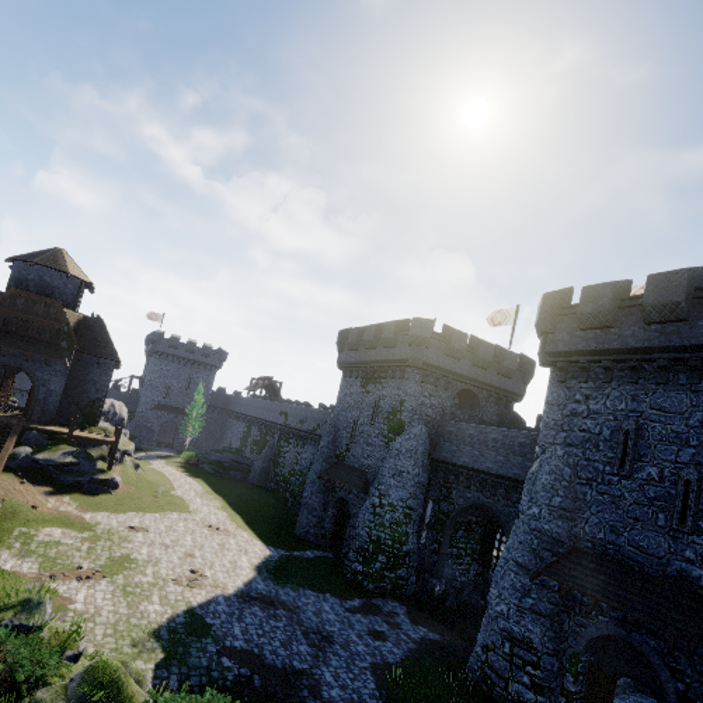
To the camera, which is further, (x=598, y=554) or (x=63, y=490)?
(x=63, y=490)

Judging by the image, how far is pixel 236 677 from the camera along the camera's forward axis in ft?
46.1

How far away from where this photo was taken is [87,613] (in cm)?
1540

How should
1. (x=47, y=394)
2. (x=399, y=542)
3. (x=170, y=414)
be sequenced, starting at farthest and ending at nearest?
(x=170, y=414) → (x=47, y=394) → (x=399, y=542)

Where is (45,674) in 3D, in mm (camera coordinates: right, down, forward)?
(-6656, 7045, 9158)

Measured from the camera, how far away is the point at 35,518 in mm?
23342

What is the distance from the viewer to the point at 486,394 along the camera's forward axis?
3249 centimetres

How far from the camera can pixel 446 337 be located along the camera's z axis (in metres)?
30.2

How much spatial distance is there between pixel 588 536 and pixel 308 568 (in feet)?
55.0

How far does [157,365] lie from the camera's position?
2707 inches

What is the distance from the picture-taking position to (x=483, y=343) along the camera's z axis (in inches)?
1226

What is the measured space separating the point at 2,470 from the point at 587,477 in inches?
1237

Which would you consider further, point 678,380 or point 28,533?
point 28,533

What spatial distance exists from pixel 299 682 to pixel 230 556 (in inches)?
455

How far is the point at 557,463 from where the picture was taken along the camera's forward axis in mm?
18693

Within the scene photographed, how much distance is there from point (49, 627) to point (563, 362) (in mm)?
20201

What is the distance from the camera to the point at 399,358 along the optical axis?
1190 inches

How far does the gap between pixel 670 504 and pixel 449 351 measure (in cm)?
1625

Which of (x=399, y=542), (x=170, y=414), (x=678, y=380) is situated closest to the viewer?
(x=678, y=380)

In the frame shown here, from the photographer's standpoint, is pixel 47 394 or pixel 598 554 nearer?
pixel 598 554

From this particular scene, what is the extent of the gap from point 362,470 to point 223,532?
1026cm

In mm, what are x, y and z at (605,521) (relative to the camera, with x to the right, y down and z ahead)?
(9488, 6409, 16518)

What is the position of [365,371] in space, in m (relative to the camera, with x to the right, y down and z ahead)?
(1.06, 1.66, 34.43)
